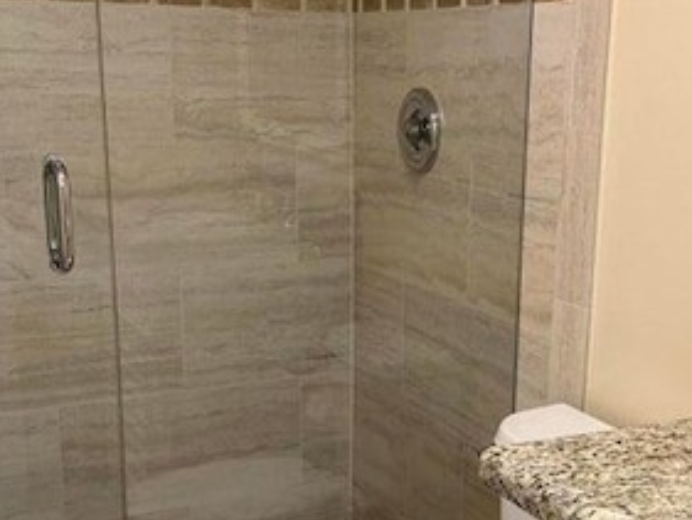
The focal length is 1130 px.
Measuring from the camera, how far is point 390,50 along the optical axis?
267cm

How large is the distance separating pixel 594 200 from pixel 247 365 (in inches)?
45.5

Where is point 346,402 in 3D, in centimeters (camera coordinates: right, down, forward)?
(0, 38, 295)

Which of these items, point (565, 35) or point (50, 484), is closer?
point (565, 35)

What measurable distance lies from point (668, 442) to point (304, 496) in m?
1.79

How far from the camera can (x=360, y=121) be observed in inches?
111

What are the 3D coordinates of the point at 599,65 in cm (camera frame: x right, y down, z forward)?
(44, -33, 196)

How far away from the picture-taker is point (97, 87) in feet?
8.48

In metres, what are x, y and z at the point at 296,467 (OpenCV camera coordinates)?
(-0.13, 0.55, 2.95)

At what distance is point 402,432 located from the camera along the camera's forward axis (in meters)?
2.75

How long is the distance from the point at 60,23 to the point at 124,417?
0.92m

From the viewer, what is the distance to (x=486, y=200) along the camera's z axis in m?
2.31

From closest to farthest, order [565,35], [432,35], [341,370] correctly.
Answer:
1. [565,35]
2. [432,35]
3. [341,370]

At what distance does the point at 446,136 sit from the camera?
2.46m

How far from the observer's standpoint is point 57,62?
8.34ft

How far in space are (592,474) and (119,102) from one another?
174 centimetres

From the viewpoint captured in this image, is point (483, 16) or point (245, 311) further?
point (245, 311)

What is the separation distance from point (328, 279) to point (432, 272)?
40cm

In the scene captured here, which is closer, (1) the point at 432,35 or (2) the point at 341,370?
(1) the point at 432,35

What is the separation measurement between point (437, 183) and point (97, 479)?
3.56 ft

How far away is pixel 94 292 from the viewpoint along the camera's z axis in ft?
8.69

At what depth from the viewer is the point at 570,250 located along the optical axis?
206cm

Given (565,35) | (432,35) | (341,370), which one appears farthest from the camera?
(341,370)
